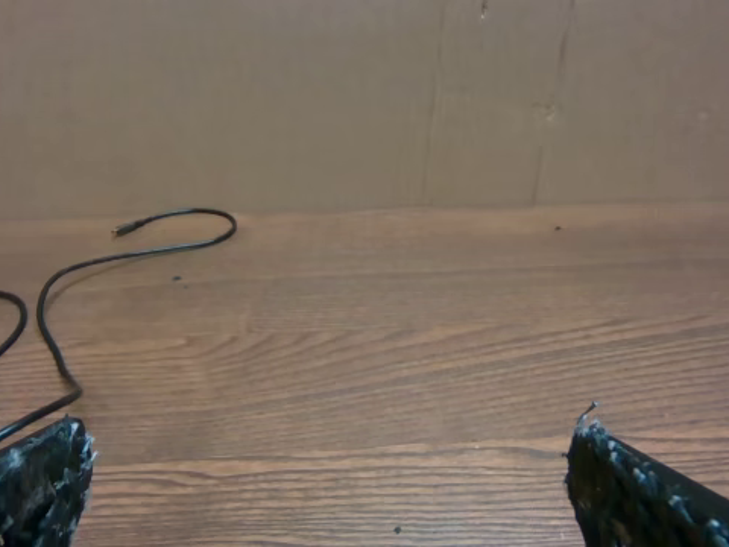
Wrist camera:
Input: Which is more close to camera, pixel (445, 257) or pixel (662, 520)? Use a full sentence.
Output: In the comparison between pixel (445, 257) and pixel (662, 520), the closer to the camera is pixel (662, 520).
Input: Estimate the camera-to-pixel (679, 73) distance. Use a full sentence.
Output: Pixel (679, 73) lies at roughly 0.597 m from the camera.
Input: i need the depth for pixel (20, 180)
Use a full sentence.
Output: Pixel (20, 180) sits 0.560 m from the camera.
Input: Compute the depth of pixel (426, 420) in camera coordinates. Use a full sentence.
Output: The camera is separated from pixel (426, 420) by 0.324 m.
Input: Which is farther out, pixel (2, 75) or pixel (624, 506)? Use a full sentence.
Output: Comparing pixel (624, 506) and pixel (2, 75), the more distant object is pixel (2, 75).
